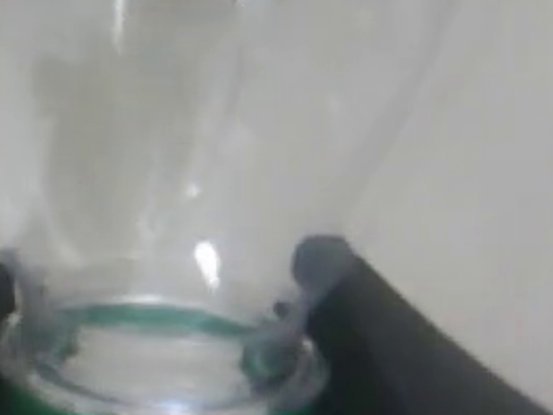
point [471, 305] depth estimate: 383 mm
3D dist point [511, 49] to point [549, 265]: 74 mm
point [401, 157] camera distance: 389 mm
point [45, 397] → point [526, 388] length: 298 mm
nearer item, point [407, 159] vs point [45, 397]: Point [45, 397]
distance from camera to point [549, 265]: 370 mm
point [526, 388] depth estimate: 378 mm
depth of point [511, 49]: 368 mm
